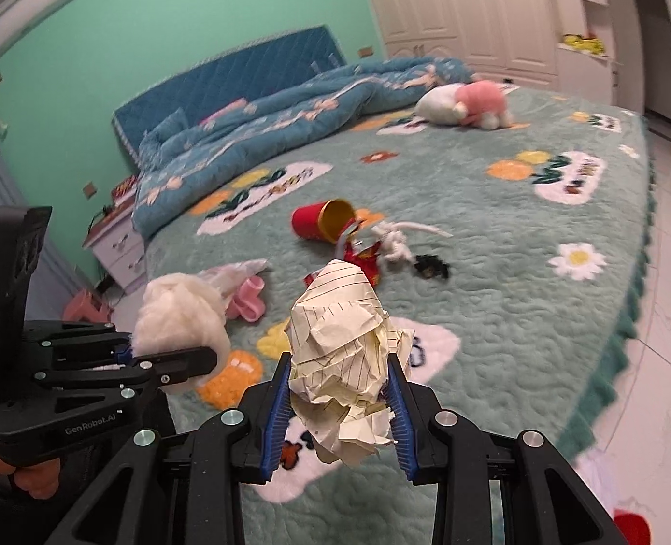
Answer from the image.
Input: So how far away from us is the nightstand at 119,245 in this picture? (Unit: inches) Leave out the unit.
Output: 55.2
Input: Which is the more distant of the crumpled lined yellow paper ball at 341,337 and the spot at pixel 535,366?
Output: spot at pixel 535,366
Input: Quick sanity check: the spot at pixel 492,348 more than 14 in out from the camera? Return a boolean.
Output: false
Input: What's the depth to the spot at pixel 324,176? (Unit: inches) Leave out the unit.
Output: 25.5
